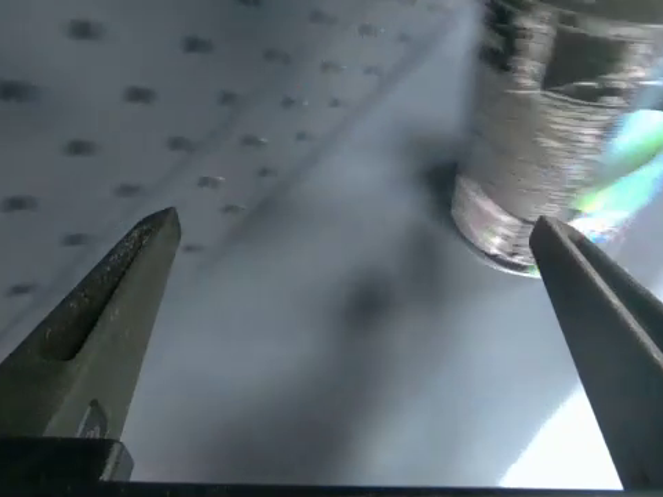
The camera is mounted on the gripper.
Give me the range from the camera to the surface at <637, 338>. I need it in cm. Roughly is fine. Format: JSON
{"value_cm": 8}
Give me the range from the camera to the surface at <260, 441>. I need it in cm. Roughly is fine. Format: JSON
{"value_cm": 17}
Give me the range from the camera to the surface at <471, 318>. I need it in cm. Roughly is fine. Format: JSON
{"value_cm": 18}
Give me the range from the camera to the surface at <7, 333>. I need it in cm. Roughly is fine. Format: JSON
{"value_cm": 17}
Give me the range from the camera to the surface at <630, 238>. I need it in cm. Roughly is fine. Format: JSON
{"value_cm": 18}
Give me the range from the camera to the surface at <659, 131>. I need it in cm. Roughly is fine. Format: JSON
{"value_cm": 11}
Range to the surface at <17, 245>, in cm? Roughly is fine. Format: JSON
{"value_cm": 15}
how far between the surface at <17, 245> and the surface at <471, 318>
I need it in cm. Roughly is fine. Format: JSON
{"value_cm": 17}
